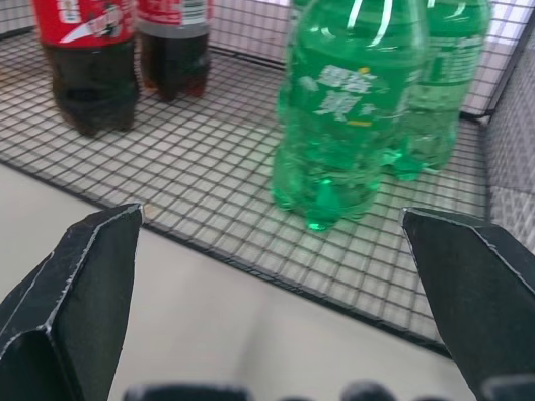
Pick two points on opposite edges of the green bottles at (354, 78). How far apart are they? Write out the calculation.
Real size: about 6.0 cm
Edge pixels: (287, 69), (414, 86)
Apparent size = sqrt((414 - 287)^2 + (86 - 69)^2) = 128 px
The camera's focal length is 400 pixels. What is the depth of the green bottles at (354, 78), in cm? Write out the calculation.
Depth = focal length * real size / apparent size = 400 * 6.0 / 128 = 18.8 cm
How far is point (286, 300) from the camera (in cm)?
19.6
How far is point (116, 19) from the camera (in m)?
0.267
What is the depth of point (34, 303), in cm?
6.1
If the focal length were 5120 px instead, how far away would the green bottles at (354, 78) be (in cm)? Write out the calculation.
Depth = focal length * real size / apparent size = 5120 * 6.0 / 128 = 240.0 cm
